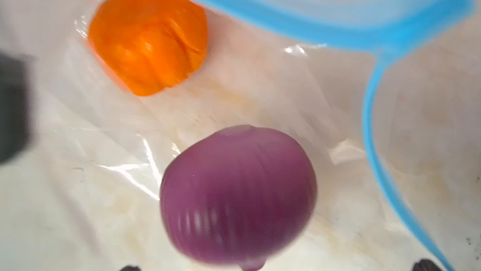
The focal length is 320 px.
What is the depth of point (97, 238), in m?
0.247
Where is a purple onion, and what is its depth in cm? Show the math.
Location: (239, 187)
Opposite edges: (176, 248), (299, 145)
Size in the image = sqrt((299 - 176)^2 + (248 - 145)^2) = 160 px
Actual size ≈ 7.1 cm
Distance = focal length * actual size / size in the image = 320 * 7.1 / 160 = 14.2 cm
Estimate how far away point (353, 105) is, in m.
0.223
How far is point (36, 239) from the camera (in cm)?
25.9
